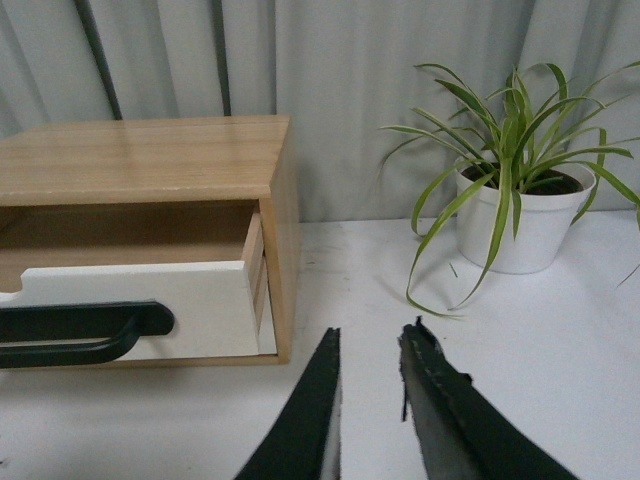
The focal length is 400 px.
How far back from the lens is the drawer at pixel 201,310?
26.4 centimeters

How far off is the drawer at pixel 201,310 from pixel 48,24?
49.6 centimeters

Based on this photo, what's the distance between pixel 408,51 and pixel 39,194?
49.4 centimeters

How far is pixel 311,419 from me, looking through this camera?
6.9 centimeters

